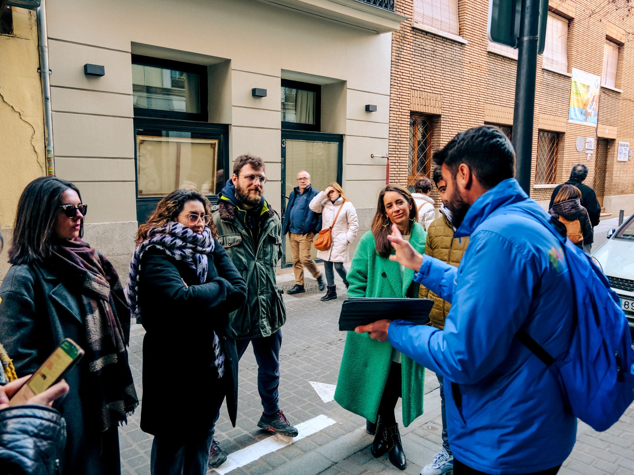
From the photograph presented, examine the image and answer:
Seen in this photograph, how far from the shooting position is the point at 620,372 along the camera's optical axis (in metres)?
1.59

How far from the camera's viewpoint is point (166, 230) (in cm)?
259

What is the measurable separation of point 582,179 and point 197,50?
6.54 metres

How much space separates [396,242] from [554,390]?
926mm

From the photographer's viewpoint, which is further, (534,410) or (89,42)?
(89,42)

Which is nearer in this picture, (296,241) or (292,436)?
(292,436)

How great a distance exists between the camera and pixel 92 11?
6.83 meters

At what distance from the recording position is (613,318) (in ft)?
5.29

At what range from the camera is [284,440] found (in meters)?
3.61

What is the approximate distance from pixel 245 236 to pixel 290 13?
690 centimetres

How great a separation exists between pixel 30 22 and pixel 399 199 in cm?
564

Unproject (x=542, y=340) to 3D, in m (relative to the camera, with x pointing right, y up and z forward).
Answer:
(0.73, -0.34, 1.62)

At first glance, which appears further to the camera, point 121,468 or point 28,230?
point 121,468

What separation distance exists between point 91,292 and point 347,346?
1760 mm

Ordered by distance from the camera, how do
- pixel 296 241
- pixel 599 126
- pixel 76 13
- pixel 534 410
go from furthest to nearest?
pixel 599 126
pixel 296 241
pixel 76 13
pixel 534 410

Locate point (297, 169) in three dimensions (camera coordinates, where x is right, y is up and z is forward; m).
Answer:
(-0.38, 1.35, 9.93)

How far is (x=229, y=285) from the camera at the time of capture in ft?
8.82

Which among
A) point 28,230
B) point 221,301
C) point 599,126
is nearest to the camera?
point 28,230

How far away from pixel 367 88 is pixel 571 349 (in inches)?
377

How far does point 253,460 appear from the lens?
3.36 meters

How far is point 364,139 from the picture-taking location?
10.7 meters

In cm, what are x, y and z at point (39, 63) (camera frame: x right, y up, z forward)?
(-356, 224, 643)

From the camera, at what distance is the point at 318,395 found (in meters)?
4.45
